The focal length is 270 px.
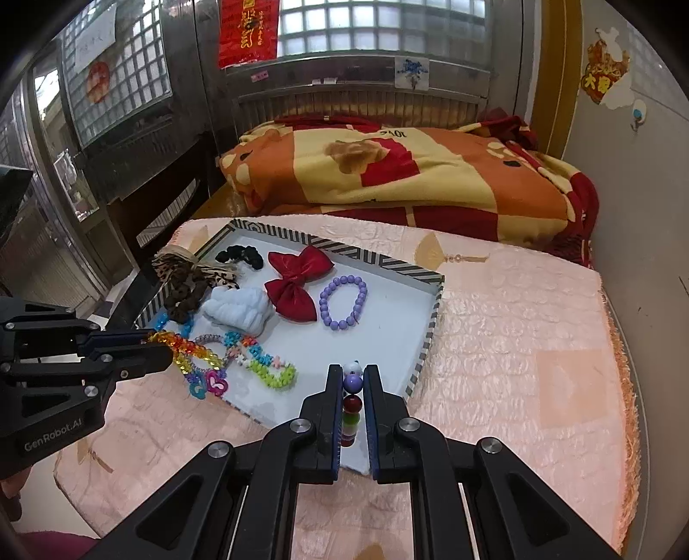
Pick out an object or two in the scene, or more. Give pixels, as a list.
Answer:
- rainbow bracelet (190,353)

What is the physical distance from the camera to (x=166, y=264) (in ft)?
0.999

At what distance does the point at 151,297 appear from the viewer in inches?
12.82

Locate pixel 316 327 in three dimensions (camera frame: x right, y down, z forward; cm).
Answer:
(-3.4, 2.5, 29.3)

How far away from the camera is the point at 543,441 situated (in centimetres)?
19.6

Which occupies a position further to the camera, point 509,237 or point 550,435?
point 509,237

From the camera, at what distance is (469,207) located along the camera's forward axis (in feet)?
1.087

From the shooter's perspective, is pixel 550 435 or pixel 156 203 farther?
pixel 156 203

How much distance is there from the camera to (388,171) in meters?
0.350

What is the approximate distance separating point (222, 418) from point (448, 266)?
33.3 cm

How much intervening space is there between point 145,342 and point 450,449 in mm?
166

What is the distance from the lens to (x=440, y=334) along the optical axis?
0.284 metres

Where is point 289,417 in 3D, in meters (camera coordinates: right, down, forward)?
(-0.054, 0.106, 0.232)

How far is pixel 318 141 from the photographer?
15.42 inches

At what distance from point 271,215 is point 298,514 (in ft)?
1.399

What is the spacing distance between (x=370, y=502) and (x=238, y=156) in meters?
0.510

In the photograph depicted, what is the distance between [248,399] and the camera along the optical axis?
0.795 ft

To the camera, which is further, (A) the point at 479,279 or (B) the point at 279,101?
(B) the point at 279,101
